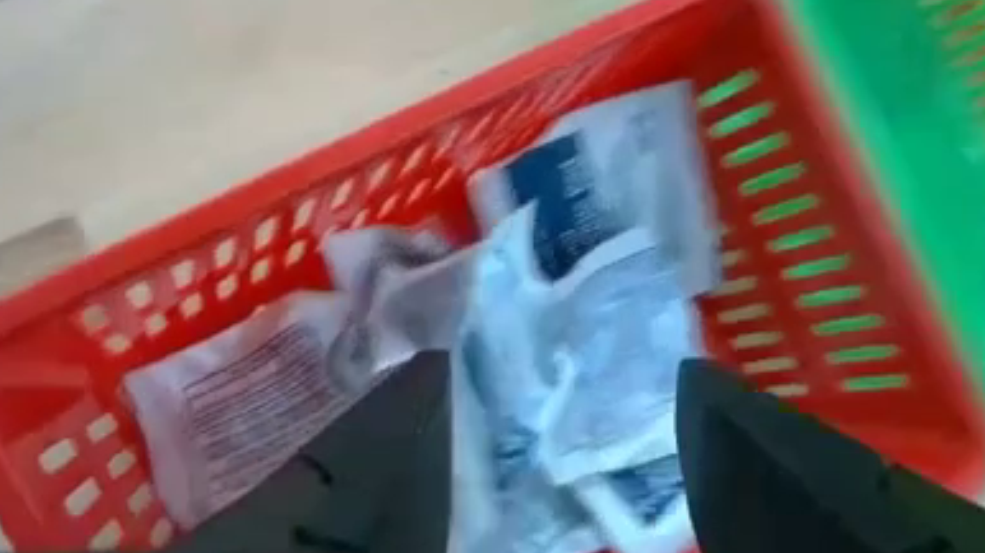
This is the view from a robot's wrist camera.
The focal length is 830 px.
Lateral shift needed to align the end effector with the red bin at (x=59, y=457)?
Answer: 7.4 cm left
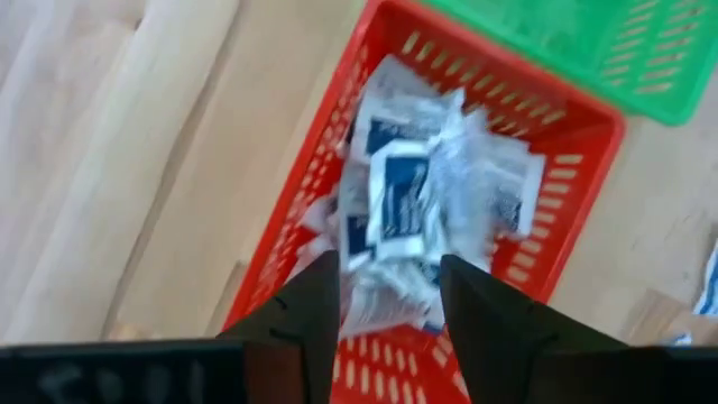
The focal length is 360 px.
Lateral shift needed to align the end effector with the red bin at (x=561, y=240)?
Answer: 7.2 cm right
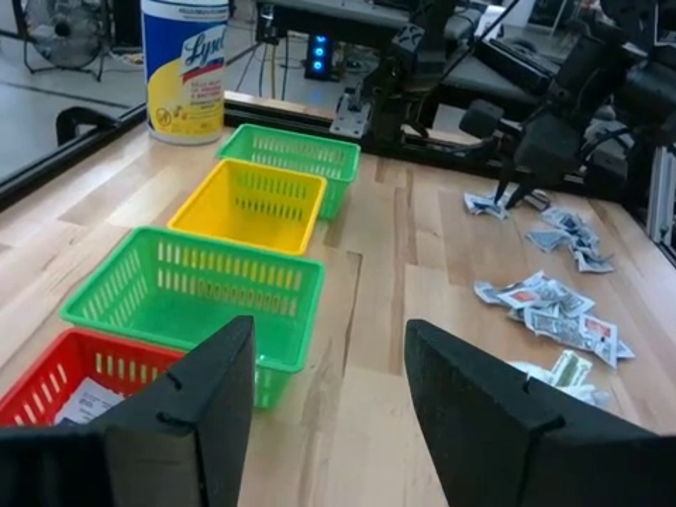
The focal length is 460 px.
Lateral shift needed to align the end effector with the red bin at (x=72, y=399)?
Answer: 14.0 cm left
